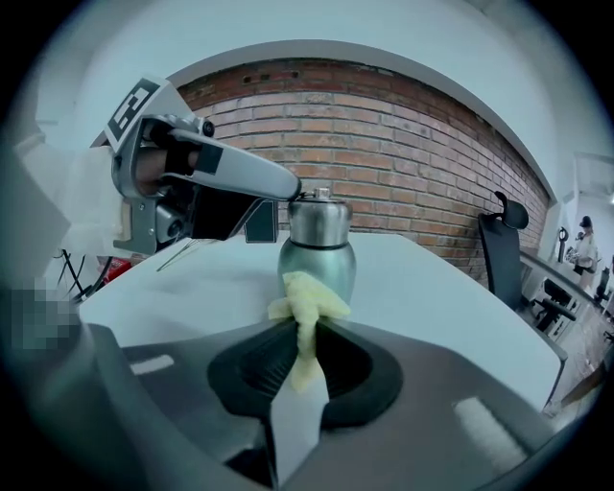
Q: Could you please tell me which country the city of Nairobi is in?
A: Kenya
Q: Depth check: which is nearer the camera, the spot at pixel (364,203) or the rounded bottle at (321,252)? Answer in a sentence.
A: That would be the rounded bottle at (321,252).
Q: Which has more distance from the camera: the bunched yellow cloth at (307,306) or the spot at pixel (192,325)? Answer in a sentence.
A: My answer is the spot at pixel (192,325).
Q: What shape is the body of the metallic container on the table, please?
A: Rounded, roughly cylindrical
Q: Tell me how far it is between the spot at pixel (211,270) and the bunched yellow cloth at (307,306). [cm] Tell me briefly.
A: About 24.9 cm apart.
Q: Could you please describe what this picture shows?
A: A wide-angle view from a gripper shows a pale yellow item at its fingertips, with a metallic green bottle on a white table, another gripper device to the left, and a brick wall behind.
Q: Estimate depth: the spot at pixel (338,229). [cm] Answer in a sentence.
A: The spot at pixel (338,229) sits about 10.3 cm away.
